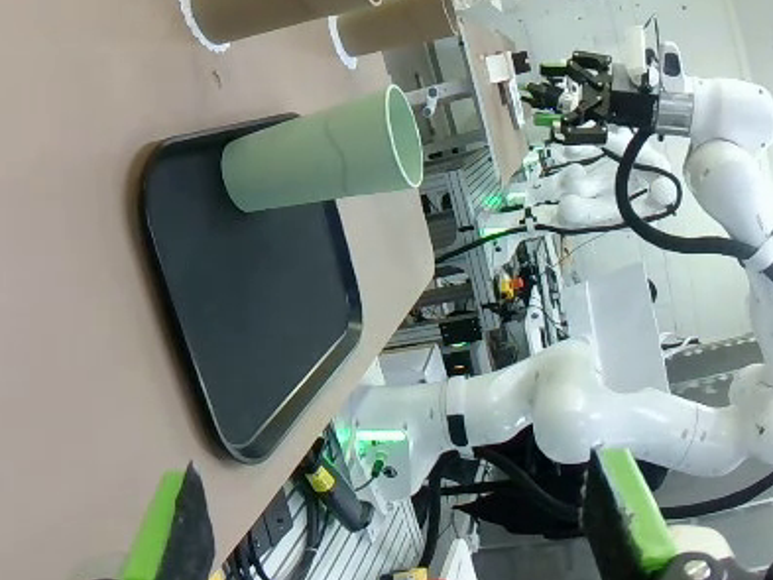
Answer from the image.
| the mint cup distance from viewpoint (centimetres) | 55 |
| the mint cup width estimate (centimetres) | 7 |
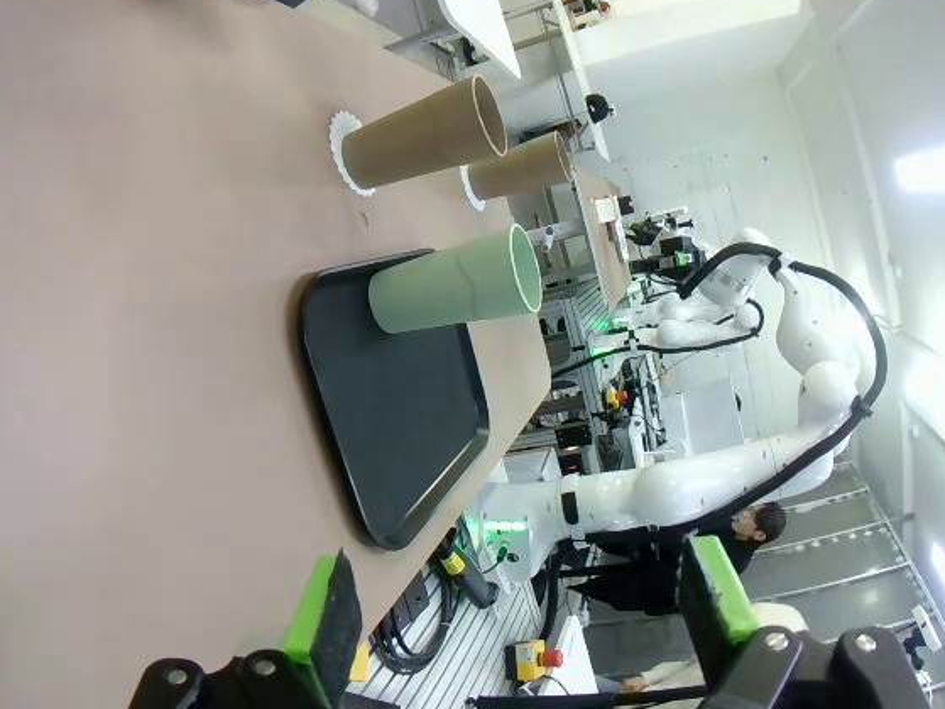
| the brown cup seen at [453, 127] distance from viewpoint (centimetres) | 56 |
